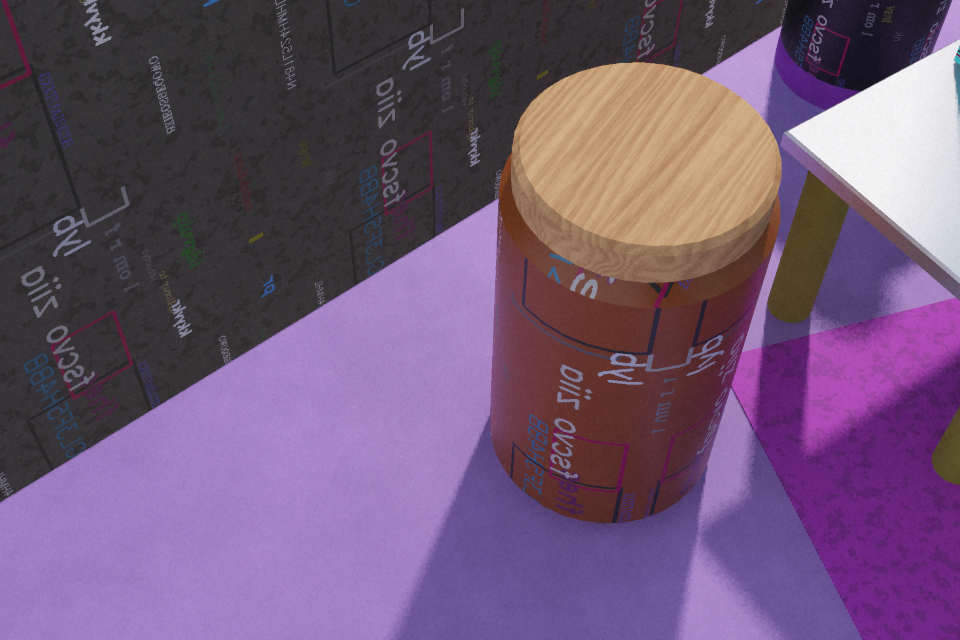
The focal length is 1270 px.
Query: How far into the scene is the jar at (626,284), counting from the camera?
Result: 0.348 meters.
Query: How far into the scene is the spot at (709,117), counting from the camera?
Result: 0.365 meters.
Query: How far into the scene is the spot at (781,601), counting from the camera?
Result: 0.436 meters.
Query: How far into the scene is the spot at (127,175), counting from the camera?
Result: 0.663 meters.
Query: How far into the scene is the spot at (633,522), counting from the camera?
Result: 0.454 meters.
